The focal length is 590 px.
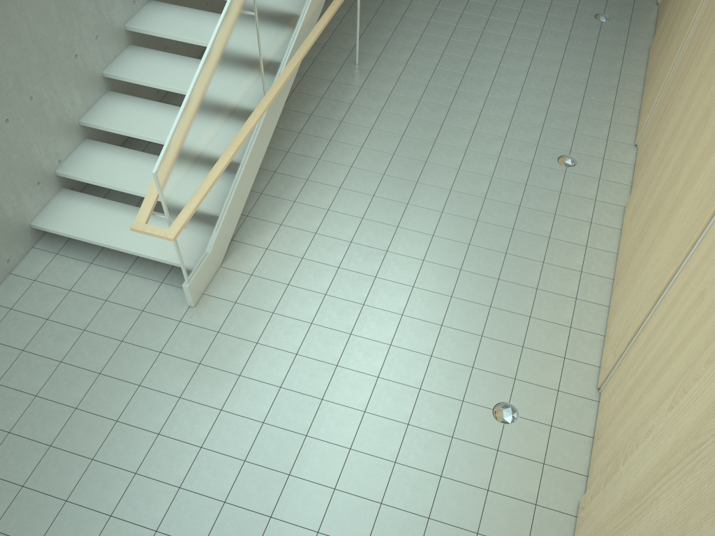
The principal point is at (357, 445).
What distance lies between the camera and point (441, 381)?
439 centimetres

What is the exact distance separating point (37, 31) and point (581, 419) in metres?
4.93

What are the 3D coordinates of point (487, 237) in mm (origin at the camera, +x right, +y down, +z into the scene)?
(1135, -1812, 5169)

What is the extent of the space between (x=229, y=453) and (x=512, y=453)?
6.39 ft

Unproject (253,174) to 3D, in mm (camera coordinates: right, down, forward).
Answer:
(-880, -2297, 5033)

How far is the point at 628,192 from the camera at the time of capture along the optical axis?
5518 millimetres

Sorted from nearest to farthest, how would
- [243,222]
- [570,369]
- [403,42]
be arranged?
[570,369]
[243,222]
[403,42]

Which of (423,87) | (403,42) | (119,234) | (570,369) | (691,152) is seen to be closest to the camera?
(691,152)

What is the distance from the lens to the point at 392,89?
6.26 m

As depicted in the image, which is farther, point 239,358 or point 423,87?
point 423,87

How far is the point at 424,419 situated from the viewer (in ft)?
13.8

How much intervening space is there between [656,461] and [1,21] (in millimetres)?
5076

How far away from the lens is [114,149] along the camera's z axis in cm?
513

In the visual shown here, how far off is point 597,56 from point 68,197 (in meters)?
5.88

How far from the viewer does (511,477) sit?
13.2 feet

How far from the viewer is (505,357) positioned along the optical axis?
4517mm

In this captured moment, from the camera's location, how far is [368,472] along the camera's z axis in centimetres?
400

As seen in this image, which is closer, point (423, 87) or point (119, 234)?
point (119, 234)

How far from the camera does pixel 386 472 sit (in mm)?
4003

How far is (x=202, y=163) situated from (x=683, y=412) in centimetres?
353

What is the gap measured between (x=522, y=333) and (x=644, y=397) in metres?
1.48

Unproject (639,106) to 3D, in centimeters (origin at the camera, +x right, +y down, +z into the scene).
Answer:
(296, -356, 622)

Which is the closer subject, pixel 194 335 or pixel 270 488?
pixel 270 488
